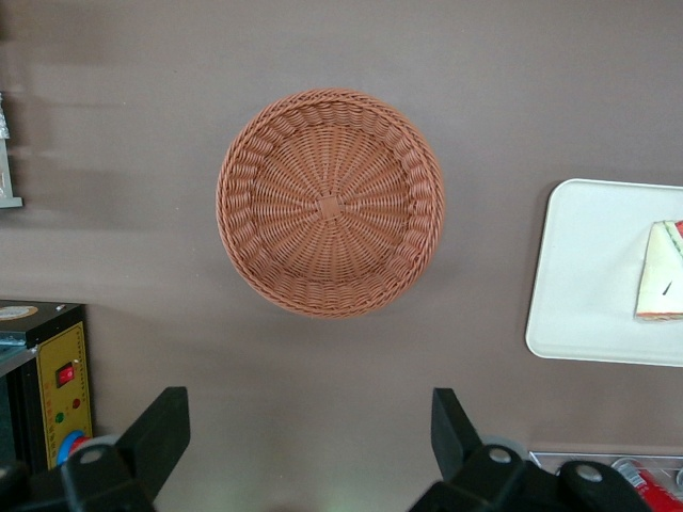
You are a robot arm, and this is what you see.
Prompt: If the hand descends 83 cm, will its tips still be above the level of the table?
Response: No.

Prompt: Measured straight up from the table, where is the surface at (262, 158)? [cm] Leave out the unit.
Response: 2.0

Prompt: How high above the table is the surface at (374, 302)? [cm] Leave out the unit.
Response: 5.2

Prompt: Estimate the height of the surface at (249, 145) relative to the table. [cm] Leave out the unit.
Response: 4.7

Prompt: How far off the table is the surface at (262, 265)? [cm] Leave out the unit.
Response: 3.0

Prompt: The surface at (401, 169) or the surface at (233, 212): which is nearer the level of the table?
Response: surface at (401, 169)

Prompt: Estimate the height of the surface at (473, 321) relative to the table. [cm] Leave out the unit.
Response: 0.0

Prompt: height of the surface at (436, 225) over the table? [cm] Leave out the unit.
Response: 5.9

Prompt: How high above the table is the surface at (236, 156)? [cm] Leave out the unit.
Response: 5.2

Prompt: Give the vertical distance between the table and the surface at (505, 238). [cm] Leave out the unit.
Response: 0.0

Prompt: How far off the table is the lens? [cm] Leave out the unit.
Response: 59.3

